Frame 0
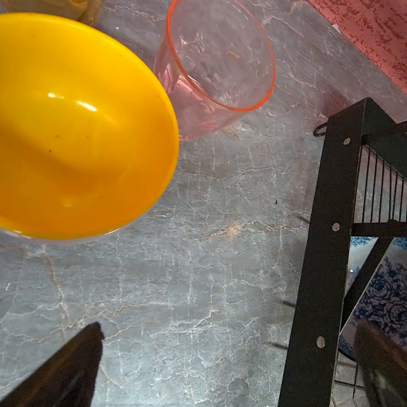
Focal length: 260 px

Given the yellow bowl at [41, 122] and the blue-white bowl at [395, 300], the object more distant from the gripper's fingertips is the blue-white bowl.
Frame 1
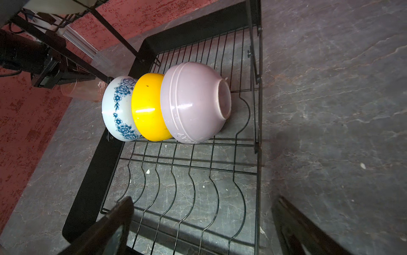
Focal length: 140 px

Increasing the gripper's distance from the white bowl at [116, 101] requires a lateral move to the right.
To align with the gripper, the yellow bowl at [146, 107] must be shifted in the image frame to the right.
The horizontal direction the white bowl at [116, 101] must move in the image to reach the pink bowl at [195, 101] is right.
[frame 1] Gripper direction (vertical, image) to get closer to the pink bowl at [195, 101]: up.
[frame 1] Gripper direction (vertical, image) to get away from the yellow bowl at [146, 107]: down.
